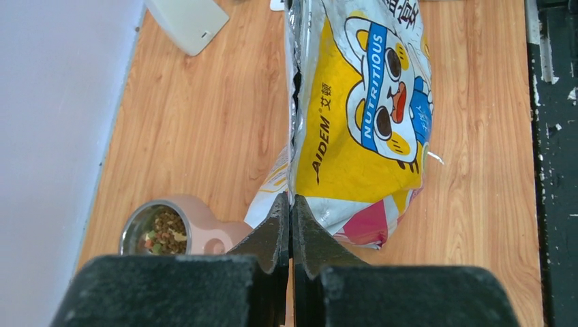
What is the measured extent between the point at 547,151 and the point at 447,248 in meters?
0.166

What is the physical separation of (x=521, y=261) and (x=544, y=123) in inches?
6.66

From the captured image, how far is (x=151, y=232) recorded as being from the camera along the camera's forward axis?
47.1cm

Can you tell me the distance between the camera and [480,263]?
0.342 m

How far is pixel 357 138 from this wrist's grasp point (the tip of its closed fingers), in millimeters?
72

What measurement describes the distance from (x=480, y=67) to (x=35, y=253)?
0.758 meters

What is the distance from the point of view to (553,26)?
379mm

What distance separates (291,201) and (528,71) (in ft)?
1.362

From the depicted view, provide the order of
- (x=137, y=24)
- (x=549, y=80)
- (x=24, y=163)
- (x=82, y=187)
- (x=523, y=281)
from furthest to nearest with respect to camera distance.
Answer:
1. (x=137, y=24)
2. (x=82, y=187)
3. (x=24, y=163)
4. (x=549, y=80)
5. (x=523, y=281)

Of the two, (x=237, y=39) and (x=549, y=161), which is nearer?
(x=549, y=161)

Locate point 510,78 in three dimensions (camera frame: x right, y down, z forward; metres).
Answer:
(0.282, -0.115, 0.380)

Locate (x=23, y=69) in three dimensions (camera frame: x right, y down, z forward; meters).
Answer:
(-0.442, -0.159, 0.476)

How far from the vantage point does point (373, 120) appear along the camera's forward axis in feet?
0.685

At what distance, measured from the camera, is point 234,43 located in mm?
548

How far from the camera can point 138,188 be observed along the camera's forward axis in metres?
0.537

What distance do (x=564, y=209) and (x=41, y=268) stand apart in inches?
30.54

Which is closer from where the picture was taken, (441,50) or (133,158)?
(441,50)

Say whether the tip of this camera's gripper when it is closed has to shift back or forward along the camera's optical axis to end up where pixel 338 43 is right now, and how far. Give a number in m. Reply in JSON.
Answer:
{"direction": "forward", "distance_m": 0.044}

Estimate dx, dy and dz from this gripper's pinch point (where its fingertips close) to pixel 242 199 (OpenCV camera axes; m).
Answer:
(-0.080, 0.035, 0.313)

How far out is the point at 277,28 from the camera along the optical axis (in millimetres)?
524

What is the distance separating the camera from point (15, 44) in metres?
0.466

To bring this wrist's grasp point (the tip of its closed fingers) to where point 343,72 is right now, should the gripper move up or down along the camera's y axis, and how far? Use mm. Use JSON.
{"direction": "up", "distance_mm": 78}

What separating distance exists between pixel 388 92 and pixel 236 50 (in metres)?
0.397

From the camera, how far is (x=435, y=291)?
32mm

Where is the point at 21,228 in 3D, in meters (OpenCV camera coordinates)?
(-0.449, 0.102, 0.479)

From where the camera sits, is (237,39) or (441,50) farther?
(237,39)

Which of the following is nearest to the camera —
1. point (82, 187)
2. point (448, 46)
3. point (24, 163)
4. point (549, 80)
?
point (549, 80)
